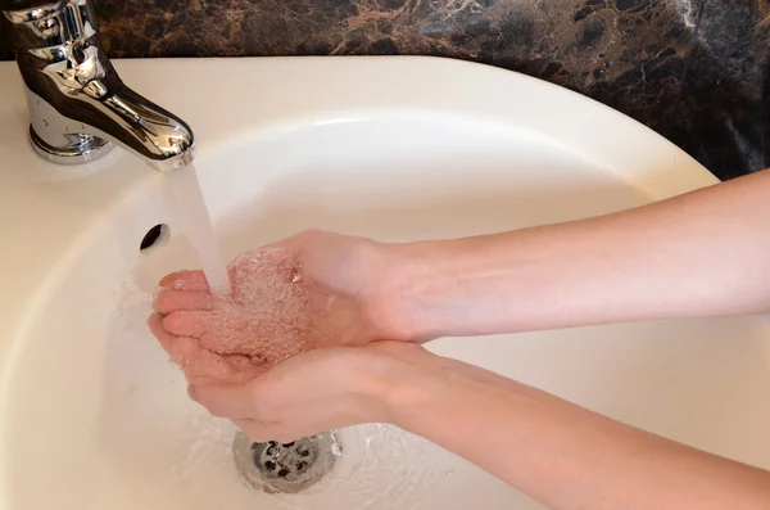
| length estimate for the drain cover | 6 centimeters |
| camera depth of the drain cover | 72 centimeters |
